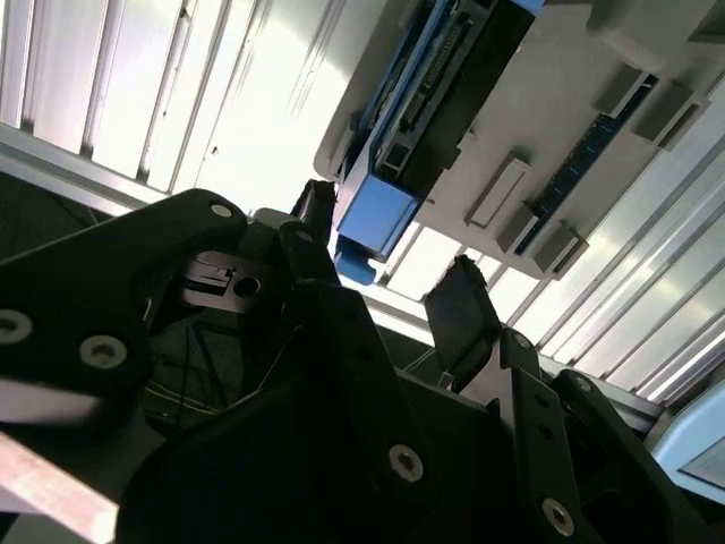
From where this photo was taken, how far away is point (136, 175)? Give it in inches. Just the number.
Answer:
12.7
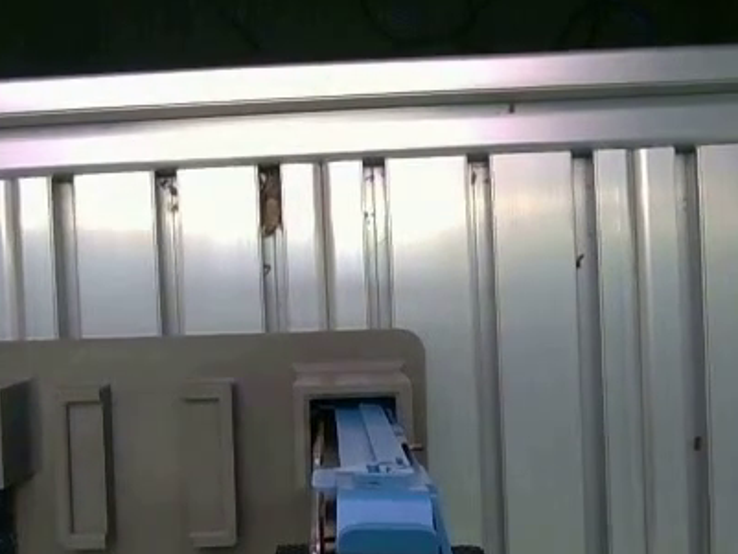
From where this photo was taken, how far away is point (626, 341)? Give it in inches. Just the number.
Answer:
11.2
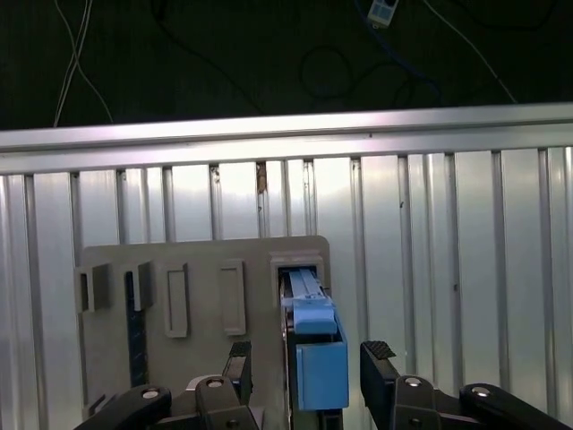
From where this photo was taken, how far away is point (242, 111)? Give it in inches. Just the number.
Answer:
44.6
